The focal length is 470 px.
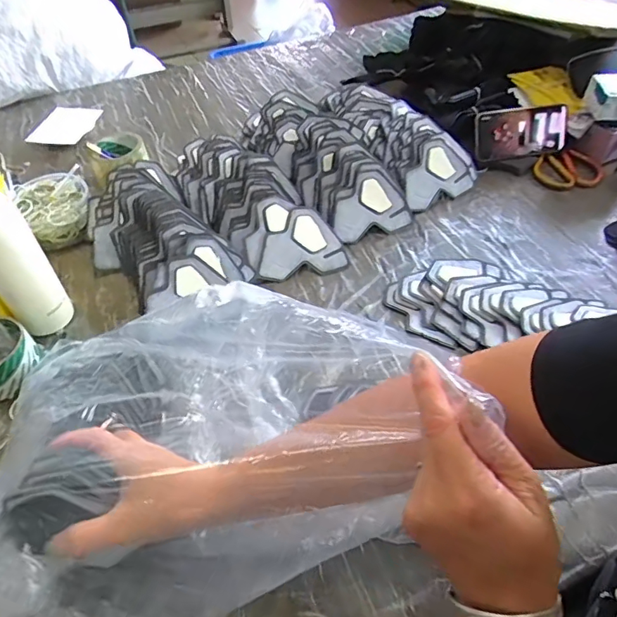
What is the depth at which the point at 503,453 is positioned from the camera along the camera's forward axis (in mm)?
249

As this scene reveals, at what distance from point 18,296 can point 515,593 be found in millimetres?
588

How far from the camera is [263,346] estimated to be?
52.4 centimetres

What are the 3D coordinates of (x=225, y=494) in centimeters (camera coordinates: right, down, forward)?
(-5.9, 13.1, 33.4)

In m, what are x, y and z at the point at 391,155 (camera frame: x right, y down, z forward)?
(0.138, -0.256, 0.789)

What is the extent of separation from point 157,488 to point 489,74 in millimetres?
952

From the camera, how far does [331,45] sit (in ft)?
3.688

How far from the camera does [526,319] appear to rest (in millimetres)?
584

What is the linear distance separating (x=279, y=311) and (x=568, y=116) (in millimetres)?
657

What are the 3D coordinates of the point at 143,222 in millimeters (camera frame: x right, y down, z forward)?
(-232, -121, 663)

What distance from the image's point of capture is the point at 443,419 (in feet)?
0.827

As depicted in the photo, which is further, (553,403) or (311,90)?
(311,90)

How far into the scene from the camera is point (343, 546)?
32.5 centimetres

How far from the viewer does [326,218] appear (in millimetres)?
703

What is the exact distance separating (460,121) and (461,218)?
22.8 cm

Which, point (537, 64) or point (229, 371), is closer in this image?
point (229, 371)

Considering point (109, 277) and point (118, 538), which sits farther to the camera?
point (109, 277)

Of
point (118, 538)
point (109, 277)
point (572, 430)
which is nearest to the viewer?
point (572, 430)

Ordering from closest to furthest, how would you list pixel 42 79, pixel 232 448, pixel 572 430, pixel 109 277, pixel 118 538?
1. pixel 572 430
2. pixel 118 538
3. pixel 232 448
4. pixel 109 277
5. pixel 42 79

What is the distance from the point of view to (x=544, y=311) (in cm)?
58.8

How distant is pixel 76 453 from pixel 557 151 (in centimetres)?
86.9

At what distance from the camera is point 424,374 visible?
0.881 feet

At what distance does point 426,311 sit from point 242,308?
24.9cm
